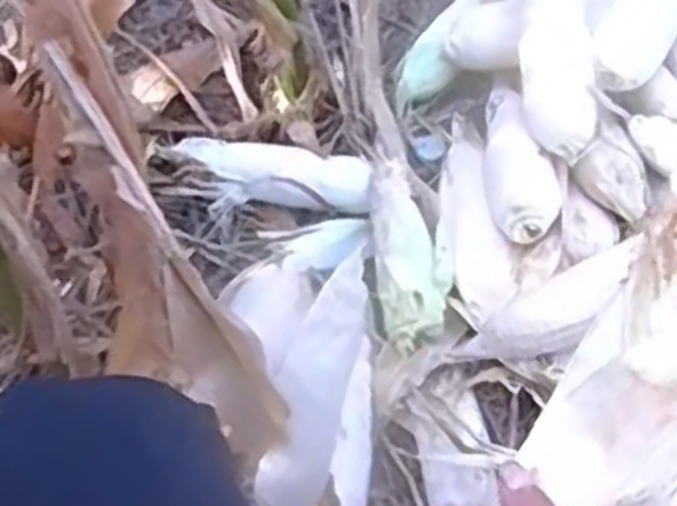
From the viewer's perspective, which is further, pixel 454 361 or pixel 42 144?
pixel 42 144

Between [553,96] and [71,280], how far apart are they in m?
0.439

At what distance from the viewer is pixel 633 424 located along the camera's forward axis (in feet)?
1.372

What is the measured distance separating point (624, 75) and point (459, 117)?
17.3 centimetres

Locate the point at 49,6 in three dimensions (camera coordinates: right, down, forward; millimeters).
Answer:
(-140, -122, 491)

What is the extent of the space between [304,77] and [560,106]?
26.1cm

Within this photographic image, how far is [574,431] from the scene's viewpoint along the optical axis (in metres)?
0.437

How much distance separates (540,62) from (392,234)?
20.1 centimetres

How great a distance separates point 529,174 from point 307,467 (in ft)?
1.194

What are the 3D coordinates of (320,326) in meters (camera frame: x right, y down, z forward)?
(-0.009, 0.040, 0.537)

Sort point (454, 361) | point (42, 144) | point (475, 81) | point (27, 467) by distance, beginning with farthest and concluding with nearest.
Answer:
point (475, 81) > point (42, 144) > point (454, 361) > point (27, 467)

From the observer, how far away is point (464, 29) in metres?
0.912

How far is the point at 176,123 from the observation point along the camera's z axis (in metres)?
0.970

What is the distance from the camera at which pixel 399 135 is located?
902mm

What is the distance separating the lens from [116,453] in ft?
1.271

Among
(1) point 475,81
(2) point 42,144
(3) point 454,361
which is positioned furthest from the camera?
(1) point 475,81

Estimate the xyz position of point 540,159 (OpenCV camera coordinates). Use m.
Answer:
(0.176, -0.081, 0.829)

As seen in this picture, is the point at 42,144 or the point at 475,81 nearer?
the point at 42,144

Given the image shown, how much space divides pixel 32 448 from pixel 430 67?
624 mm

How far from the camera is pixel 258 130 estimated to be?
952 millimetres

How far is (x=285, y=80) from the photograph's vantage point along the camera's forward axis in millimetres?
942

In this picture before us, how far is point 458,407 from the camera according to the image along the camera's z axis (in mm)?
756
